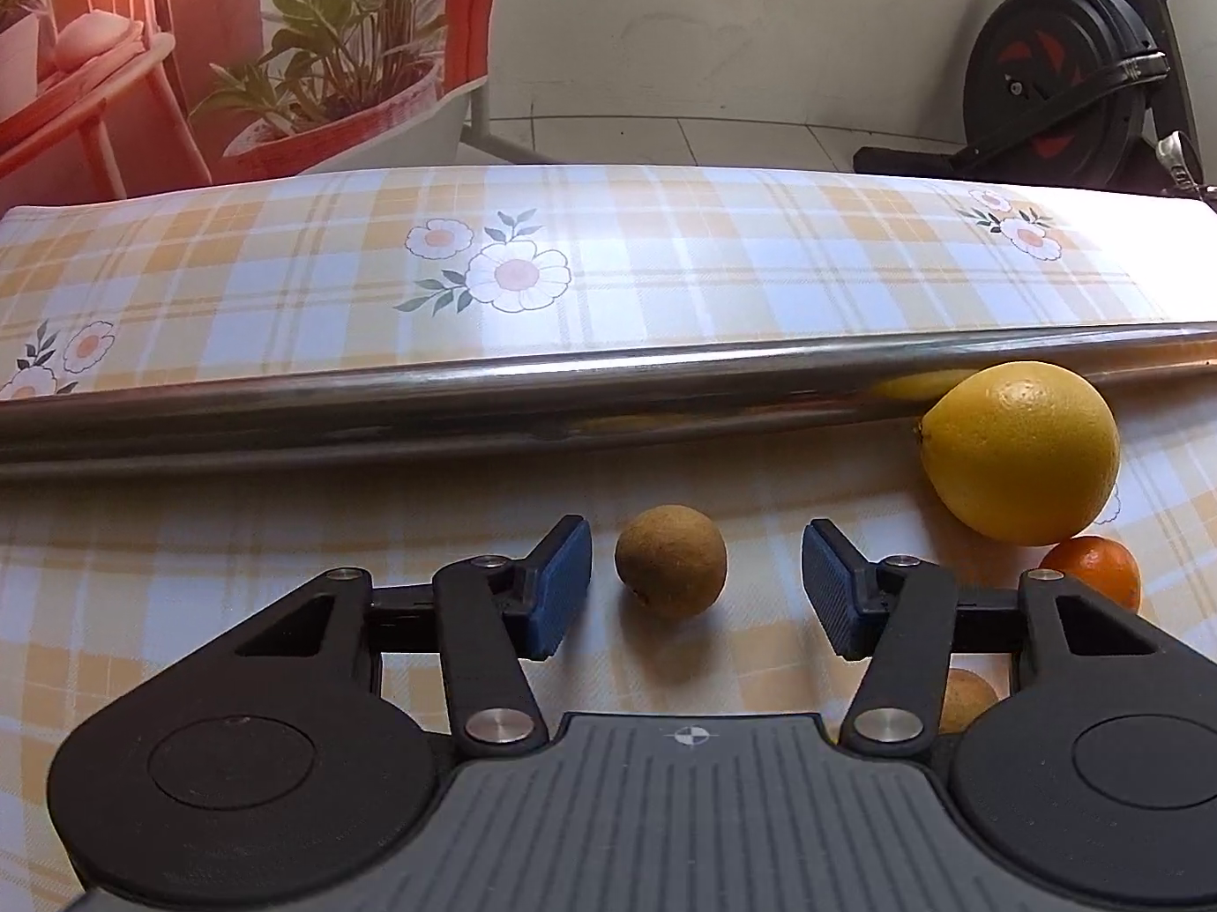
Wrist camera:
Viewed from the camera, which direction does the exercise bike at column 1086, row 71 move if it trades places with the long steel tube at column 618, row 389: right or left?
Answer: left
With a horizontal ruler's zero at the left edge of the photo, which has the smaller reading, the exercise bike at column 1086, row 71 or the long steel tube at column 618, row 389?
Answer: the long steel tube
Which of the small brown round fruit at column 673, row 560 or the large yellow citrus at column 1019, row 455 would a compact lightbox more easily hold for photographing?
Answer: the small brown round fruit
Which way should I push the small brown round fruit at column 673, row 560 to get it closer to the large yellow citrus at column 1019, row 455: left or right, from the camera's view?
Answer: right
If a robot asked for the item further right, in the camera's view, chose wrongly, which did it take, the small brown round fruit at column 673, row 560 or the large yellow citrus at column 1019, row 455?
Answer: the small brown round fruit
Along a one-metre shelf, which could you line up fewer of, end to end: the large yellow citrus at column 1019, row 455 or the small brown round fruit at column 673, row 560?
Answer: the large yellow citrus
